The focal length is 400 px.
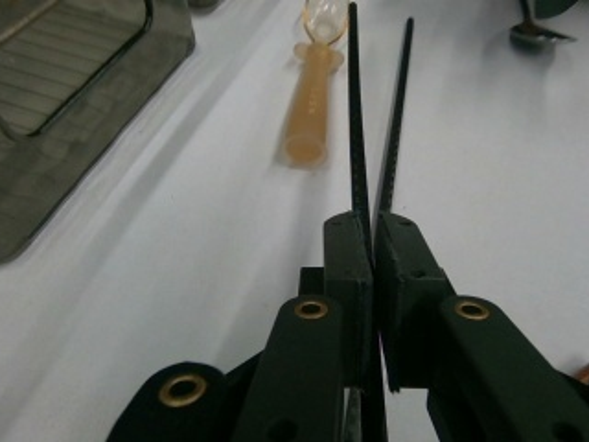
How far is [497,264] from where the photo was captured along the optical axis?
0.157 metres

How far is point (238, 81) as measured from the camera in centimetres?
21.2

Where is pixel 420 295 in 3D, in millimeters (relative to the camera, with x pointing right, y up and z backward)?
(24, -14, -73)

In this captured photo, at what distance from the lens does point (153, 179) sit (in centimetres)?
17.7

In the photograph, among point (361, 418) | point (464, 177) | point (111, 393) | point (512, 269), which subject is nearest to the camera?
point (361, 418)

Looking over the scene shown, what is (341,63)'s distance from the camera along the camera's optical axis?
22.2 cm

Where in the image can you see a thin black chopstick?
[352,100]

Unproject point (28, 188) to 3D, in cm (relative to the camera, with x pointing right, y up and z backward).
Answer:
(-9.4, 1.1, -15.1)

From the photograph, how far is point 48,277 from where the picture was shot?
0.153 m

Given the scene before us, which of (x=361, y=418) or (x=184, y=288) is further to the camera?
(x=184, y=288)

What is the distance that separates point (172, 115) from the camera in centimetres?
19.8

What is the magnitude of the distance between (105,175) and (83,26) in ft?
0.189

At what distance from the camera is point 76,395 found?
132mm

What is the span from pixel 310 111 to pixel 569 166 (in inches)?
5.14

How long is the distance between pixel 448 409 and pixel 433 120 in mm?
164

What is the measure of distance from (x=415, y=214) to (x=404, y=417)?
0.265 feet

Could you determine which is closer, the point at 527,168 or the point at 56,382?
the point at 56,382

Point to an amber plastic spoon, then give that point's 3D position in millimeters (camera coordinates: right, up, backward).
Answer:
(310, 100), at (8, 56, -187)

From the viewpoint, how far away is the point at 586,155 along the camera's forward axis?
18.8cm
